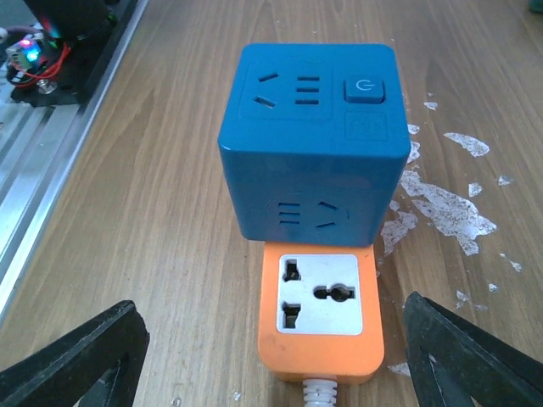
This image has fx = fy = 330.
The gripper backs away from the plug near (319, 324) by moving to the left.
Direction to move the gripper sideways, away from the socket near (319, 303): left.
